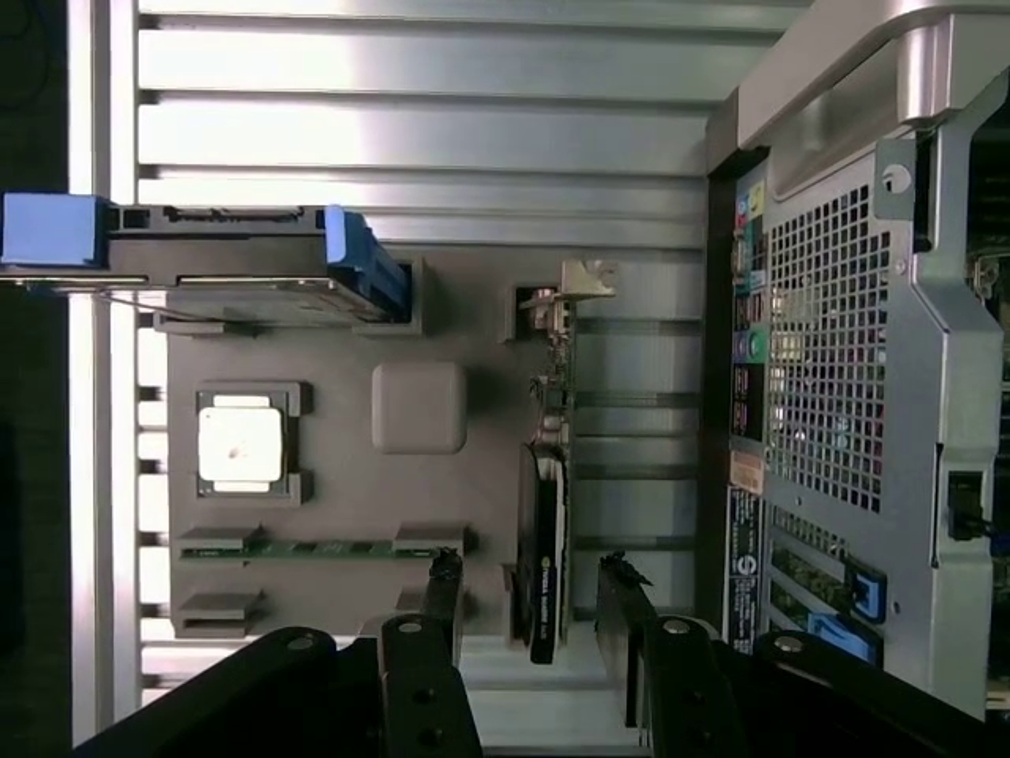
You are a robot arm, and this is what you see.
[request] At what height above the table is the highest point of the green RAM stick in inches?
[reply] about 1.3 inches
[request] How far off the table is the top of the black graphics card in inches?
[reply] about 3.2 inches
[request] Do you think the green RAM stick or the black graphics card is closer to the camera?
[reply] the black graphics card
